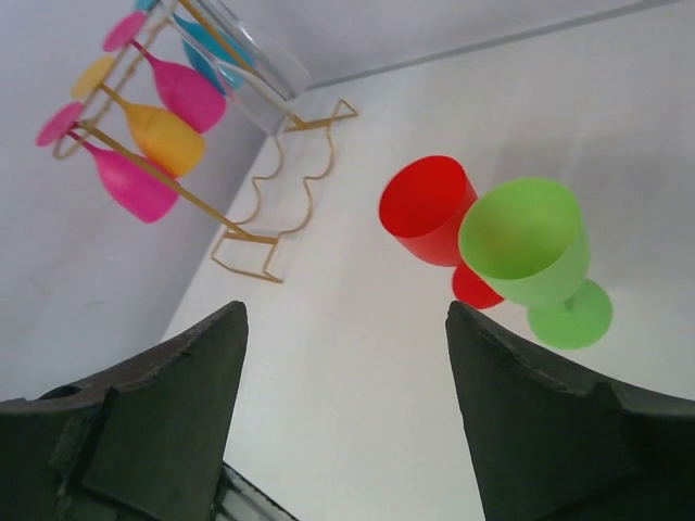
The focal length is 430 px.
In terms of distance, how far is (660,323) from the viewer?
0.360m

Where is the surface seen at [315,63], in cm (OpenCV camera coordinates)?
(-7.5, -41.5, 89.0)

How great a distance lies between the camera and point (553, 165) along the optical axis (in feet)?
1.614

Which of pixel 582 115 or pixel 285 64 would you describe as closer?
pixel 582 115

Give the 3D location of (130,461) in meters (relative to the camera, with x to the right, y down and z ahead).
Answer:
(-0.037, 0.034, 0.070)

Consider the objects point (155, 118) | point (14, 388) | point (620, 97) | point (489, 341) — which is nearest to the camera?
point (489, 341)

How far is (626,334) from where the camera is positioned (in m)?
0.371

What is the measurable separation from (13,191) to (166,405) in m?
0.796

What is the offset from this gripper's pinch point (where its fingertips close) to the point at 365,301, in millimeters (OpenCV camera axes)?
(21, 37, 413)

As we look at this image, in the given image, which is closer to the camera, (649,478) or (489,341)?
(649,478)

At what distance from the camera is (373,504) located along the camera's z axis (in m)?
0.433

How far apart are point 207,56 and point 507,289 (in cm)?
56.7

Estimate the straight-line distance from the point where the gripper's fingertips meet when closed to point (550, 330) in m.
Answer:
0.328

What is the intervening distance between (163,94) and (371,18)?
1.223ft

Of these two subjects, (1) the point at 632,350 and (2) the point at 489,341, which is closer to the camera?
(2) the point at 489,341

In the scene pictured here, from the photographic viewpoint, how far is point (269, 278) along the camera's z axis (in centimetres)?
70.2

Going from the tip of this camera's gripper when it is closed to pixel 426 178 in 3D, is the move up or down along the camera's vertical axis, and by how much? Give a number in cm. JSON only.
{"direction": "up", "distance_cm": 9.2}

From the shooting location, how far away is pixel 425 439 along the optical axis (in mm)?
433

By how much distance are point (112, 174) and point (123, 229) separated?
0.262m

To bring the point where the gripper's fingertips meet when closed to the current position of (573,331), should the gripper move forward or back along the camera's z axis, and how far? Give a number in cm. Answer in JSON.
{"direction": "forward", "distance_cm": 24.6}

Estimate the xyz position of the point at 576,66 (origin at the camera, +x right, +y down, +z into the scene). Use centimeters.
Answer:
(28.8, -24.8, 53.8)

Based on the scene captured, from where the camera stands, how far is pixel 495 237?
34.2 centimetres

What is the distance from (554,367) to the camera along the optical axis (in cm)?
8.8

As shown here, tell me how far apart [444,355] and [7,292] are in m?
0.704

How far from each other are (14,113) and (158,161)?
10.82 inches

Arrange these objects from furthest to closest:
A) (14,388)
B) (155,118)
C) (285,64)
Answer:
(14,388), (285,64), (155,118)

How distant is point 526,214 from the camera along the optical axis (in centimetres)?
33.3
